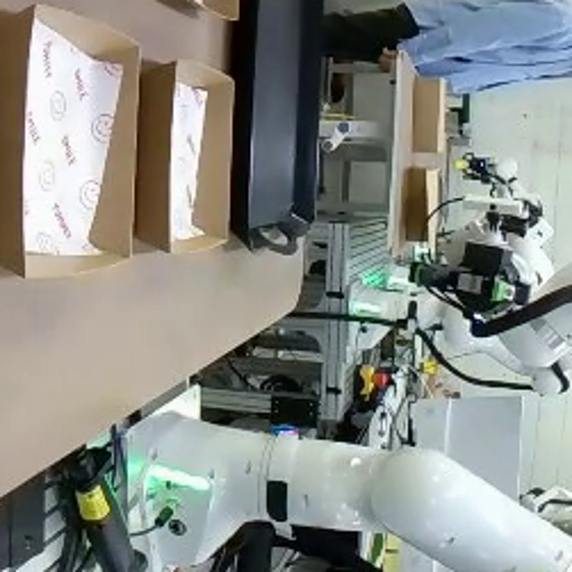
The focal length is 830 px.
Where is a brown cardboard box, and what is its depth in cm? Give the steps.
Position in the image: (213, 151)
Opposite edges: (181, 252), (188, 63)
Size in pixels = √((188 - 181)² + (252 - 63)²) = 189 px
Physical size ≈ 15.6 cm
Depth = focal length × physical size / size in pixels = 830 × 15.6 / 189 = 68.5 cm
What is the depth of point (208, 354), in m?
0.804
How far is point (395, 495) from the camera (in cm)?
93.1
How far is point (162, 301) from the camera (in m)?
0.676
